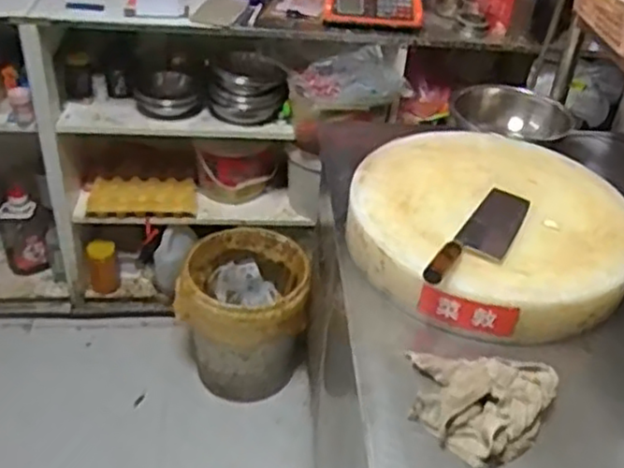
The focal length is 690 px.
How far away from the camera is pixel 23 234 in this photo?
2075 millimetres

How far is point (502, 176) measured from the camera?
3.920 ft

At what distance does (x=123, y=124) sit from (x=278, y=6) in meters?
0.500

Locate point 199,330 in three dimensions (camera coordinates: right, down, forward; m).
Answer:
(-0.286, 0.247, 1.783)

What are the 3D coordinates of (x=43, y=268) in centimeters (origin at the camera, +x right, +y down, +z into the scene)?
(-79.4, 10.1, 208.9)

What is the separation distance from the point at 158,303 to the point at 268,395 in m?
0.461

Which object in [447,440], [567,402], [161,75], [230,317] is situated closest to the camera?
[447,440]

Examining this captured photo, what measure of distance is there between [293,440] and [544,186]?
0.975 meters

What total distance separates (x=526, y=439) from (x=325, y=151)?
2.797 ft

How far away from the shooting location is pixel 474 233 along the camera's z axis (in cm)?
104.3

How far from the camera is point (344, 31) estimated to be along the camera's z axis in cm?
169.2

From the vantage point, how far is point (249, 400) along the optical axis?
6.092 feet

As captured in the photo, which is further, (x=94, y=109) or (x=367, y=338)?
(x=94, y=109)

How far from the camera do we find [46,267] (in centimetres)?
208.5

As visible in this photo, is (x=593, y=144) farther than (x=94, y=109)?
No

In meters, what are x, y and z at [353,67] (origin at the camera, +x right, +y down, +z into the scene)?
(0.104, -0.418, 1.736)

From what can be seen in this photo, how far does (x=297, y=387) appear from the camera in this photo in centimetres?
191.9

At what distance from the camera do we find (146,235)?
197.4 cm

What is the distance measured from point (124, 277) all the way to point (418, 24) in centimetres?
112.7

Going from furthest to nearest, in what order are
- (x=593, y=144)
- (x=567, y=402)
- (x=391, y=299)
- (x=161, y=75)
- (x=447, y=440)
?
(x=161, y=75), (x=593, y=144), (x=391, y=299), (x=567, y=402), (x=447, y=440)

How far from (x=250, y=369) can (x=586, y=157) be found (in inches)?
37.55

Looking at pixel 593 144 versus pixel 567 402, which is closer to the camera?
pixel 567 402

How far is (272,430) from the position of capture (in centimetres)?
181.9
